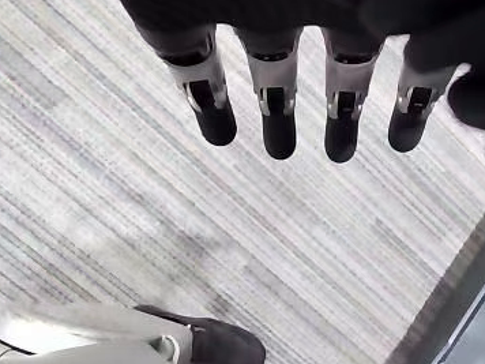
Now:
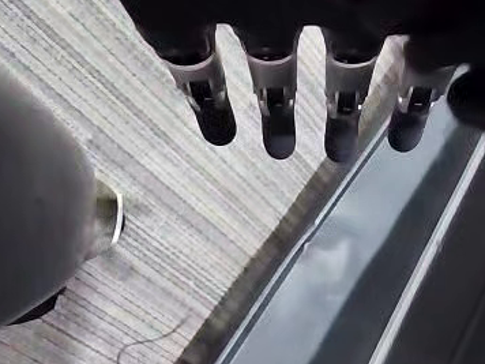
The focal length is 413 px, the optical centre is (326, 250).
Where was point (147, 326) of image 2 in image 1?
out of view
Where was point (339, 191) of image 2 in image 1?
[472, 309]
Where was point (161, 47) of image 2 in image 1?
on the gripper
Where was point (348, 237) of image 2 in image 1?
[484, 358]
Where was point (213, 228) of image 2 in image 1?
[345, 339]
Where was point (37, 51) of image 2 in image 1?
[210, 198]
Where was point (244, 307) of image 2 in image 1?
out of view
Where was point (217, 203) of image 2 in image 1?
[349, 315]
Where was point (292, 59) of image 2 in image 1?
on the gripper
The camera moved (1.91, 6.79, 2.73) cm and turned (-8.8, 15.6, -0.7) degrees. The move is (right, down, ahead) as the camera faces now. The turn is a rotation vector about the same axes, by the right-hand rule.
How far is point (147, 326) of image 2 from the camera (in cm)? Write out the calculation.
In image 1: out of view, so can't triangulate
Depth by eye ≈ 54.5 cm
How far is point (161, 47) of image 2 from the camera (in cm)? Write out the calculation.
In image 1: it moves with the camera, so can't triangulate
Depth by eye ≈ 9.7 cm
